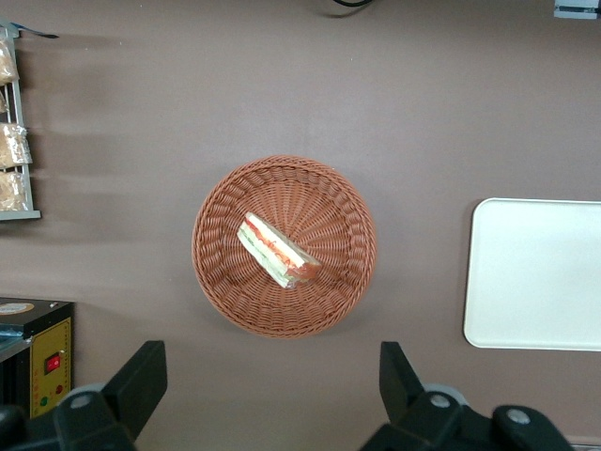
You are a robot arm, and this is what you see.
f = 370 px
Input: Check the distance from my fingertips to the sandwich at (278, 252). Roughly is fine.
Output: 365 millimeters
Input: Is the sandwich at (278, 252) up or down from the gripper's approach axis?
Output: down
